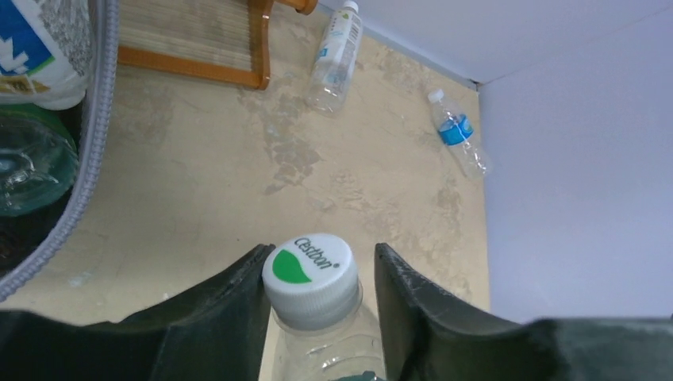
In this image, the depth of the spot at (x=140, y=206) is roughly 39.9cm.
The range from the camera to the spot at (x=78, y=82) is 14.2cm.
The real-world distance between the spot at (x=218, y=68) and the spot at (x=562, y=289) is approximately 77.6cm.
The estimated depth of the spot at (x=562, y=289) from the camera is 71.5cm.
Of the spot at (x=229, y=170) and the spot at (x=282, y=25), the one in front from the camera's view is the spot at (x=229, y=170).
